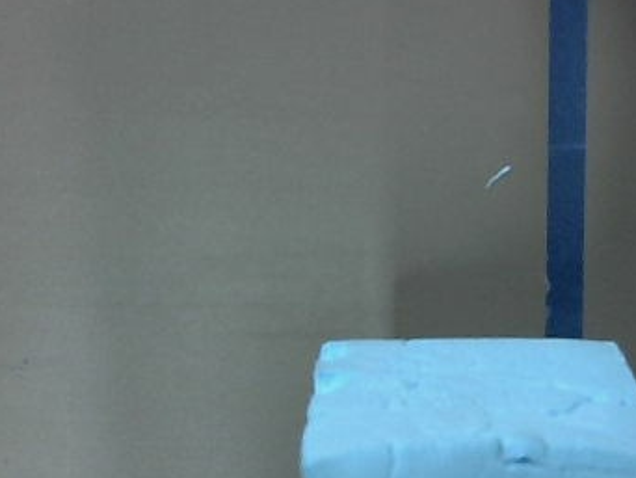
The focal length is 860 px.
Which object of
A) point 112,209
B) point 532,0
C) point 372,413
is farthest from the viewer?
point 112,209

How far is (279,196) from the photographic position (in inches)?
9.08

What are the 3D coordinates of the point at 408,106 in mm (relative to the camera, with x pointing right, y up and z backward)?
(23, 34, -224)

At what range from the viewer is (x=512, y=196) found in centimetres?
22.2

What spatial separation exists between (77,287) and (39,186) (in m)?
0.03

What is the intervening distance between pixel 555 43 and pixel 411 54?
0.04m

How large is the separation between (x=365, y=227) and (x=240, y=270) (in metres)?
0.04

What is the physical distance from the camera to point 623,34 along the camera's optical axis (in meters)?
0.21

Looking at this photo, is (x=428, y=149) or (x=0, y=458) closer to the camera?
(x=428, y=149)

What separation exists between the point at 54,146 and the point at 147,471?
0.300ft

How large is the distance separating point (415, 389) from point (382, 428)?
1.4cm

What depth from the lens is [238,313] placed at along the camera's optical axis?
0.23 m

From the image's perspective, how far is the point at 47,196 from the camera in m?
0.24

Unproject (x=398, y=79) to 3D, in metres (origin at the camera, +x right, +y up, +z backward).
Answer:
(0.021, 0.042, -0.223)

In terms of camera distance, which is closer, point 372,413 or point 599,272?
point 372,413

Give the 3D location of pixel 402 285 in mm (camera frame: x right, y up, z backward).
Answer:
(23, -12, -229)

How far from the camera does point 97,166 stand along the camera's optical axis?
0.24 meters

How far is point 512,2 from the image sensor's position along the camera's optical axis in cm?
21.8

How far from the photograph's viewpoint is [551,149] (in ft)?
0.72

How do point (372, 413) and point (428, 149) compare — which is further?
point (428, 149)

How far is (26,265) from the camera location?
242 millimetres

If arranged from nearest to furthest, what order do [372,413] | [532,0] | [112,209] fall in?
[372,413], [532,0], [112,209]

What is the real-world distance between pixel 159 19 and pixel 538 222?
0.11m
